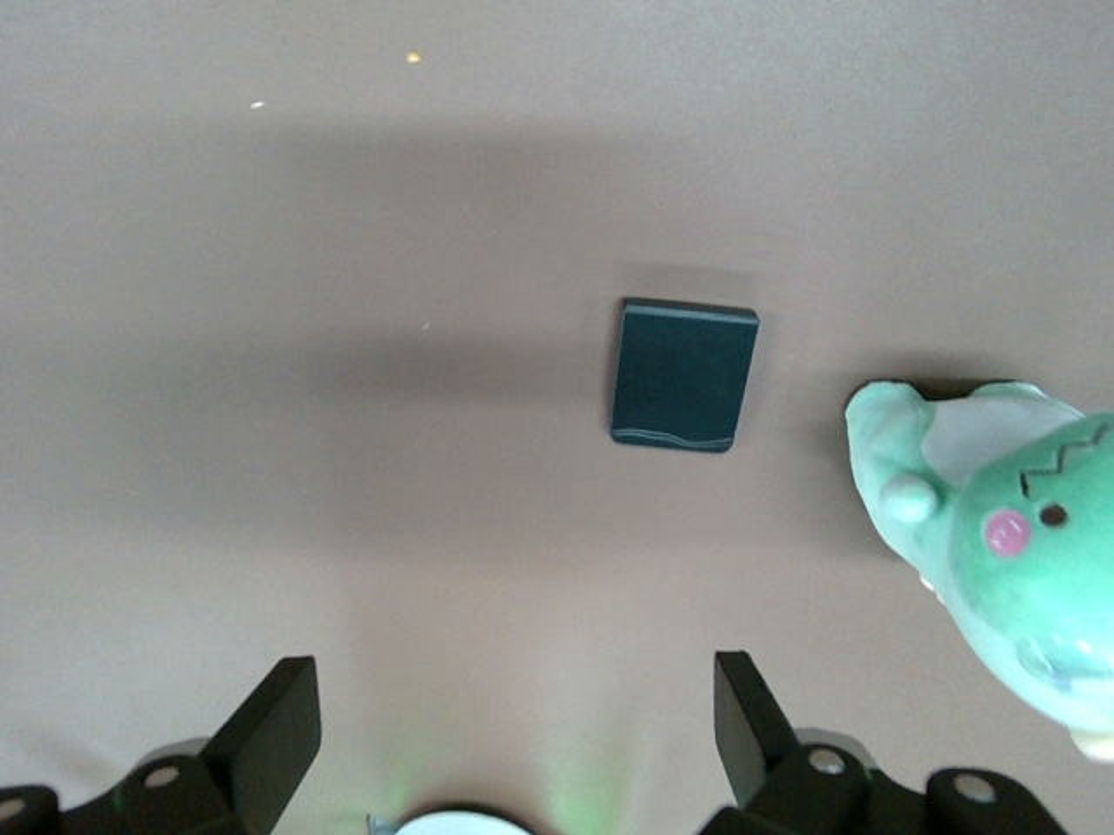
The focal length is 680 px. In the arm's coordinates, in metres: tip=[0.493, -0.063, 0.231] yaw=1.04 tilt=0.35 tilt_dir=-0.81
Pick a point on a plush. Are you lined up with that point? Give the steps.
Plush: pixel (987, 486)
Going straight down, the gripper lands at: (578, 342)
Offset right in the picture ≈ 0.168 m
Offset up in the picture ≈ -0.013 m
Picture right, in the arm's axes = (cos(yaw), sin(yaw)) = (cos(1.04), sin(1.04)) = (0.506, 0.862)
Picture up, in the arm's axes = (-sin(yaw), cos(yaw)) = (-0.862, 0.506)
Move = offset right * picture right + offset up * picture up = 0.168 * (0.506, 0.862) + (-0.013) * (-0.862, 0.506) = (0.096, 0.138) m
Target = tip + move = (0.493, -0.063) + (0.096, 0.138) = (0.589, 0.075) m
Length of the move = sqrt(0.096^2 + 0.138^2) = 0.168 m
Lined up (within 0.02 m)? 0.168 >= 0.02, so no
